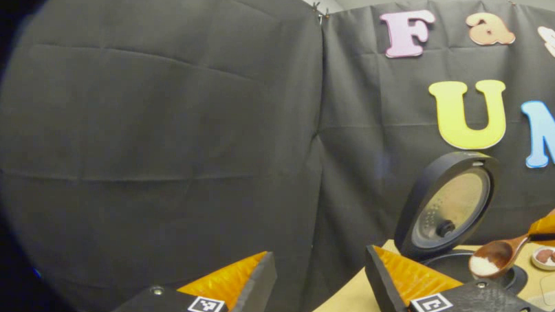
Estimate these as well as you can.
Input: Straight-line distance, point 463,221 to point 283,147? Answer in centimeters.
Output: Approx. 76.0 centimeters.
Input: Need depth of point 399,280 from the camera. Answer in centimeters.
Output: Approx. 9.2 centimeters.
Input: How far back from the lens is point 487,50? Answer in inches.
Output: Approx. 21.8 inches.
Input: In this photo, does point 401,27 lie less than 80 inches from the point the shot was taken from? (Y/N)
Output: Y.
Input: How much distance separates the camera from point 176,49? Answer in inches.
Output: Approx. 25.0 inches.
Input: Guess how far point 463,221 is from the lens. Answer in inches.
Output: Approx. 13.5 inches.
